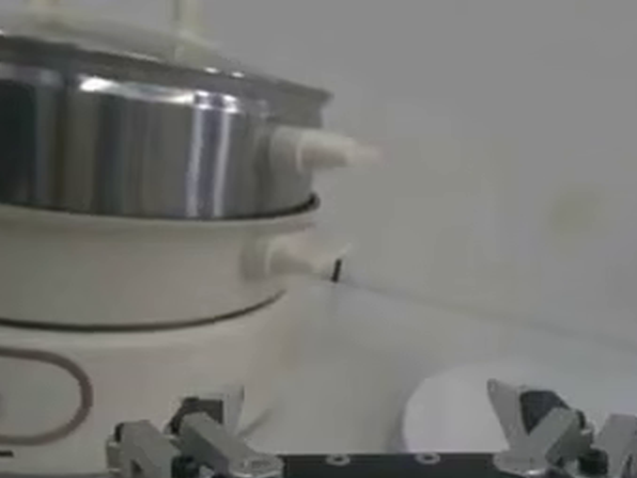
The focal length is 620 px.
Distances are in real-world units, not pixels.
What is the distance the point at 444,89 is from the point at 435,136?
0.174 feet

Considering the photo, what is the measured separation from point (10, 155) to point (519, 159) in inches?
21.60

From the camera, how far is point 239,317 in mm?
354

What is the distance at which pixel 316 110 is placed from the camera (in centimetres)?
37.3

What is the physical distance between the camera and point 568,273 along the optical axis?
694mm

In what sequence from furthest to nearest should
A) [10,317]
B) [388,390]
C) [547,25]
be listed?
[547,25] > [388,390] > [10,317]

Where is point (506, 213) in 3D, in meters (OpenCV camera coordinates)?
(0.215, -0.029, 0.701)

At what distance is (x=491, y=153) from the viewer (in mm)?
693

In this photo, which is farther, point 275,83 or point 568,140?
point 568,140

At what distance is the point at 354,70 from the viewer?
73.8cm

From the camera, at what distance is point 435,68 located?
2.288ft

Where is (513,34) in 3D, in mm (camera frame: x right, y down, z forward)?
(212, -220, 666)

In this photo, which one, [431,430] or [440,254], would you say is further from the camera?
[440,254]

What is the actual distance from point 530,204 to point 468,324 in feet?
0.503

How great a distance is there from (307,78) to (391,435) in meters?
0.468

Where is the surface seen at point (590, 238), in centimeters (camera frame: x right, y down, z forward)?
(30.5, -0.1, 68.1)

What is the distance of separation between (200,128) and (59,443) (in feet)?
0.564

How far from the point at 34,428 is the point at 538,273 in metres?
0.561

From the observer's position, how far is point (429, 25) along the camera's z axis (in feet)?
2.275

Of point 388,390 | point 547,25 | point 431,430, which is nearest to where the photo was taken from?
point 431,430

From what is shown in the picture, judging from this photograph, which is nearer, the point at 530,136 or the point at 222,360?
the point at 222,360

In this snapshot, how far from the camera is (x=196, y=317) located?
328 millimetres

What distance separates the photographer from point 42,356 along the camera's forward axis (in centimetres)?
29.7
